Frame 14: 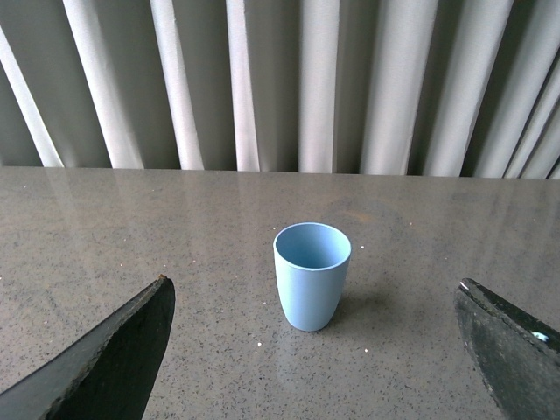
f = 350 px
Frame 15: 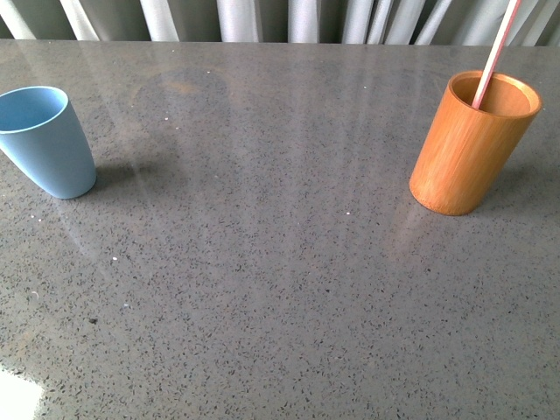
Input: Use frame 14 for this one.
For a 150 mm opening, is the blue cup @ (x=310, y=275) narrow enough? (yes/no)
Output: yes
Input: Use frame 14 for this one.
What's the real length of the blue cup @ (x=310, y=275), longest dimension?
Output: 119 mm
